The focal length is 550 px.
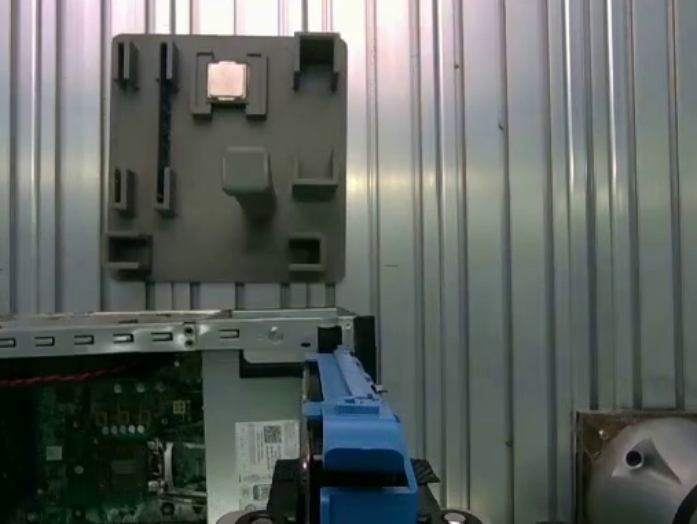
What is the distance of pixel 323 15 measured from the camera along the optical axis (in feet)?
1.64

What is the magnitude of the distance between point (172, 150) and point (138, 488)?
29.1cm

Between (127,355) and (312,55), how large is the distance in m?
0.30

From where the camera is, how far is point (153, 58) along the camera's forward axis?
47.3cm

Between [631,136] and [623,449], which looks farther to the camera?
[631,136]

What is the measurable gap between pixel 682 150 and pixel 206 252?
1.468 feet

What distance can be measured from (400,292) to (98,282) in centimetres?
26.9

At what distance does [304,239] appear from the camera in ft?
1.47

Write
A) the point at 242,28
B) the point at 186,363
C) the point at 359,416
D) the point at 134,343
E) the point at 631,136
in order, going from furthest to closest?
the point at 631,136, the point at 242,28, the point at 186,363, the point at 134,343, the point at 359,416

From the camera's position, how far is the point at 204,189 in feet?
1.55

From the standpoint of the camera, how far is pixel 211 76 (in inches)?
18.30

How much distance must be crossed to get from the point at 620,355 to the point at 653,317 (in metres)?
0.05

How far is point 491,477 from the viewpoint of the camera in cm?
49.3

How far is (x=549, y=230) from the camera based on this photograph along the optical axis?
51.2cm

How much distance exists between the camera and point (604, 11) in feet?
1.72

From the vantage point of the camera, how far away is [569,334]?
1.661 ft

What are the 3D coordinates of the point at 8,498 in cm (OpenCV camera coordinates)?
(-26.2, 18.2, 39.7)

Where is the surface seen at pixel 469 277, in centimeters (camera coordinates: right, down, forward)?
(10.8, 1.4, 50.0)

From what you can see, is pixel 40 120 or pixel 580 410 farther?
pixel 580 410

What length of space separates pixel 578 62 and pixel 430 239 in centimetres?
21.6

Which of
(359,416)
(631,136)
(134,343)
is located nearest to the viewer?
(359,416)

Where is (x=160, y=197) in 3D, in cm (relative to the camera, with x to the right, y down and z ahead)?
(-15.8, -5.4, 44.8)
